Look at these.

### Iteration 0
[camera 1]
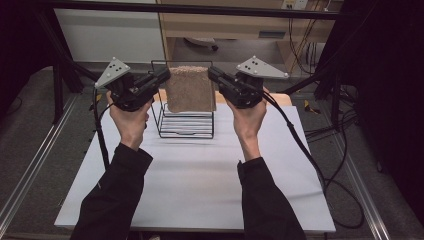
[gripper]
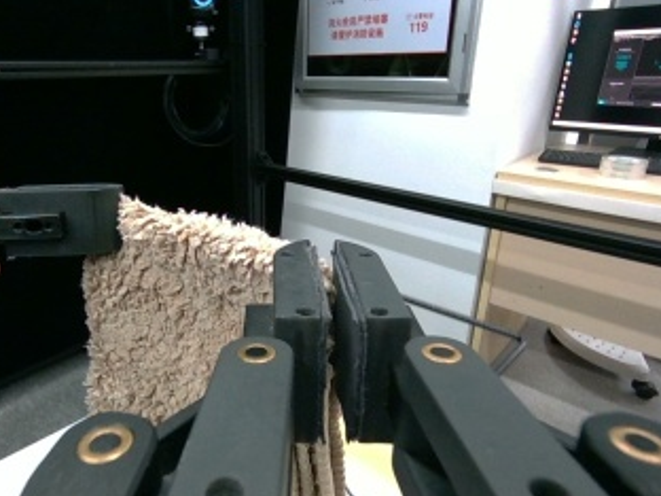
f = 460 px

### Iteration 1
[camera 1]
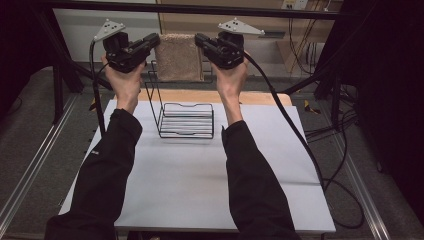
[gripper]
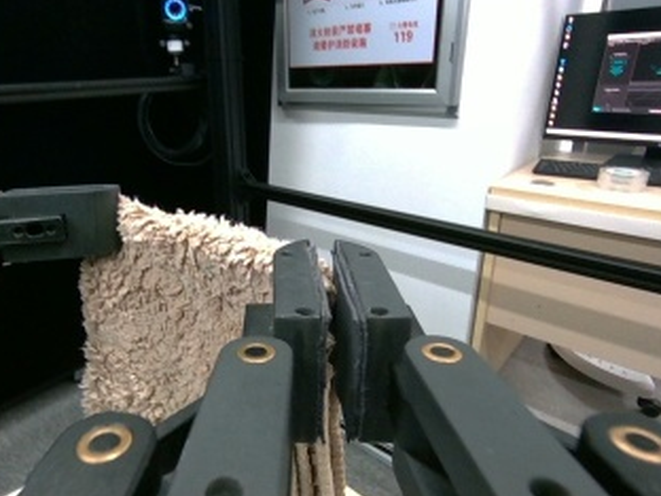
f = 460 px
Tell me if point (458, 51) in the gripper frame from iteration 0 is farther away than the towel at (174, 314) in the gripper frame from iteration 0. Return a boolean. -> True
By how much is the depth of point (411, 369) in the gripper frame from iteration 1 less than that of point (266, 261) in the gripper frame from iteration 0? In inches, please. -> 3.1
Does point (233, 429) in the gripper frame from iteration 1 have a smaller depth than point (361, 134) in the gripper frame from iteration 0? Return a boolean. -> True
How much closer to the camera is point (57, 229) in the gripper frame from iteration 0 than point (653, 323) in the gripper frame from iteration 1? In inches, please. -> 40.3
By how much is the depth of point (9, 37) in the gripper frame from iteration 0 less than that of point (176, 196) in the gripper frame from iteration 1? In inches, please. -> 18.6
